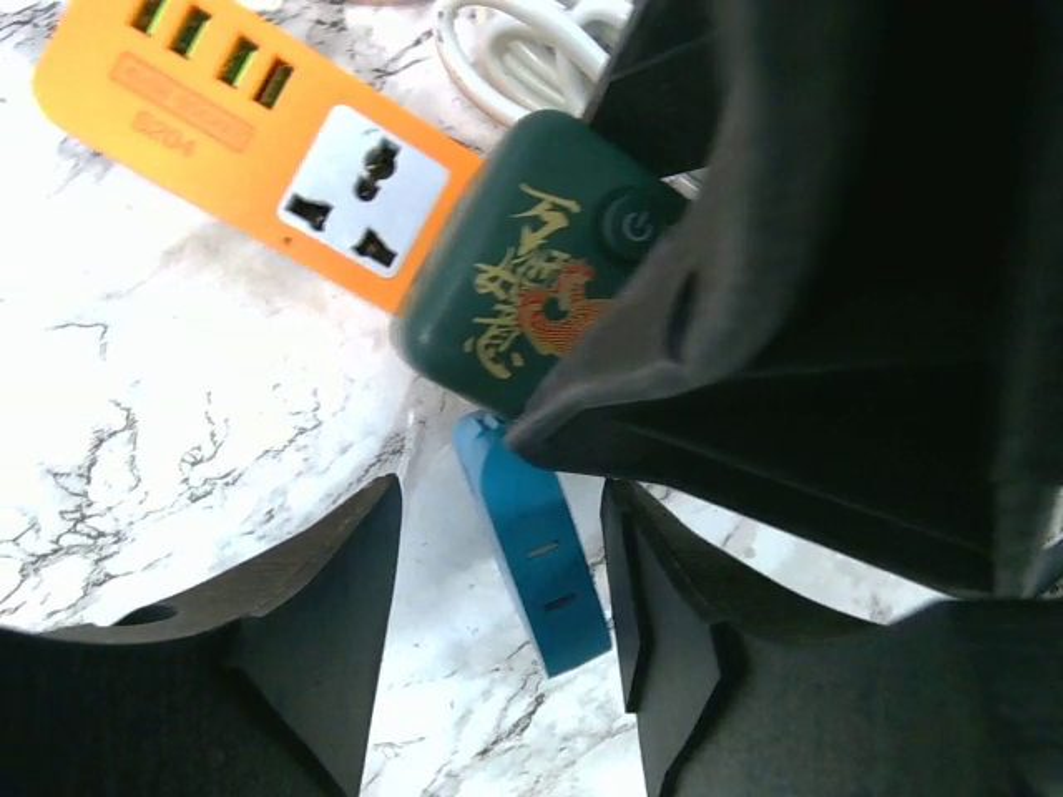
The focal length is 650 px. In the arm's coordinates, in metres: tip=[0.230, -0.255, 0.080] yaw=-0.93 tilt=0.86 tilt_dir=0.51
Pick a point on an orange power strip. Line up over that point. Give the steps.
Orange power strip: pixel (193, 92)
Spot straight below the gripper: (507, 488)
Error right in the picture ~ -0.075 m
Error up in the picture ~ 0.096 m
Picture right, in the arm's axes = (cos(yaw), sin(yaw)) = (cos(-0.93), sin(-0.93)) = (0.598, -0.802)
Picture up, in the arm's axes = (-sin(yaw), cos(yaw)) = (0.802, 0.598)
Move = error right * picture right + error up * picture up = -0.075 * (0.598, -0.802) + 0.096 * (0.802, 0.598) = (0.032, 0.118) m
Goal = tip + move = (0.230, -0.255) + (0.032, 0.118) = (0.262, -0.137) m
Length of the move = sqrt(0.032**2 + 0.118**2) = 0.122 m
Lined up already (within 0.02 m)? 0.122 >= 0.02, so no
